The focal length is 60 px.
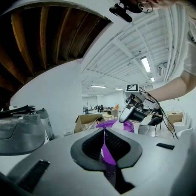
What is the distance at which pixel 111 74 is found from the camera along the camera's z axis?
121.07 inches

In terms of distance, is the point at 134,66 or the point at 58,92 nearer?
the point at 58,92

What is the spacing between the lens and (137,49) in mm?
1235

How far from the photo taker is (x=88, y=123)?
1077mm

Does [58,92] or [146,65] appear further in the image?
[146,65]

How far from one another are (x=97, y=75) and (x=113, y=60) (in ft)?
3.655

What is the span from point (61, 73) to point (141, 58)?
2278mm

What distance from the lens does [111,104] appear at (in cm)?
492.5

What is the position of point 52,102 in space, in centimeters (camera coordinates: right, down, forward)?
(-102.5, 10.5, 113.4)

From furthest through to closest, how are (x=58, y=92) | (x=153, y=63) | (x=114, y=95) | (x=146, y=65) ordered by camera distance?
(x=114, y=95) > (x=153, y=63) > (x=146, y=65) > (x=58, y=92)

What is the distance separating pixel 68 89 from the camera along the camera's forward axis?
142.4 centimetres

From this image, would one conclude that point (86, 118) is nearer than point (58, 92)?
Yes

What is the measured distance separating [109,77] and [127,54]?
76.53 inches

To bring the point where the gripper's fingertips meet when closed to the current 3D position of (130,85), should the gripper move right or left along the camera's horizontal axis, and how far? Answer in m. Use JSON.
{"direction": "right", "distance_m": 0.142}

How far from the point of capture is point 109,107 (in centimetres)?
493.2

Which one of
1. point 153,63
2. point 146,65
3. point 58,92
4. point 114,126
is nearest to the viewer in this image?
point 114,126

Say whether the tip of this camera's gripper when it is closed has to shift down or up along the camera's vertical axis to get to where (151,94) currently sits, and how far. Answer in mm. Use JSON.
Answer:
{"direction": "up", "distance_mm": 68}

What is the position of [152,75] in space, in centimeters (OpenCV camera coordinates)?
(361.5, -155.9, 276.1)

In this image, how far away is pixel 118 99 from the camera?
15.744ft

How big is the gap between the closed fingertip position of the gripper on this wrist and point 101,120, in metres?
1.231

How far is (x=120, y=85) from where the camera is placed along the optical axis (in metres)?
4.473

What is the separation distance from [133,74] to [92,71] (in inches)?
94.03

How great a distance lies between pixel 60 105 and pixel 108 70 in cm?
246.0

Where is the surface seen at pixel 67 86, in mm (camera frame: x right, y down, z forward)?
(-786, -298, 1407)

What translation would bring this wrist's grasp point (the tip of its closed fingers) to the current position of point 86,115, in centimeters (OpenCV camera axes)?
(-23.4, 27.3, 95.4)

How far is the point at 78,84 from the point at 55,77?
64.5 centimetres

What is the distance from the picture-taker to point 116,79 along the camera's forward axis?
3.586 metres
